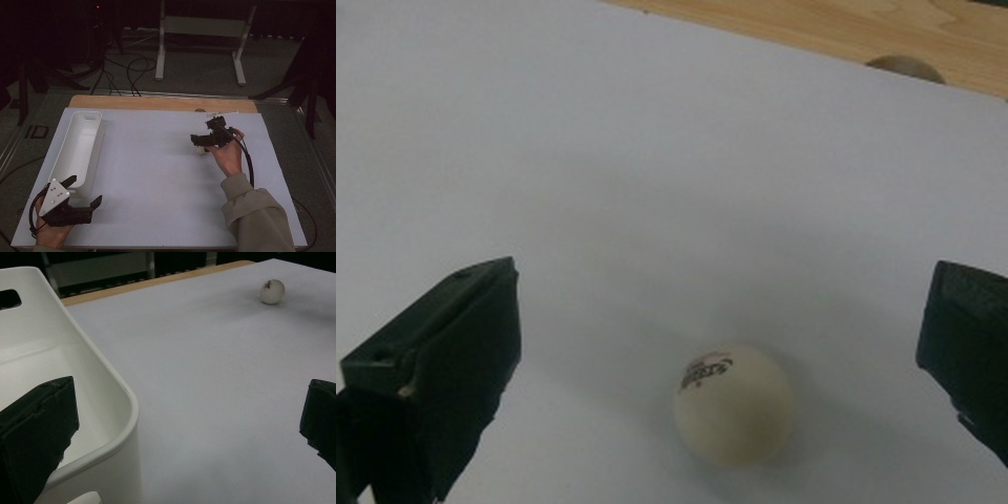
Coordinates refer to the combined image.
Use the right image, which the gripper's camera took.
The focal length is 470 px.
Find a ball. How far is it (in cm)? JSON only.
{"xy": [733, 406], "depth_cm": 14.5}
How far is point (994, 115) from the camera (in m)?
0.231
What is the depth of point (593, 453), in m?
0.178
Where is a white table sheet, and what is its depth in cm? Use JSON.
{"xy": [647, 162], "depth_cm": 23.6}
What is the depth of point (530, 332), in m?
0.201
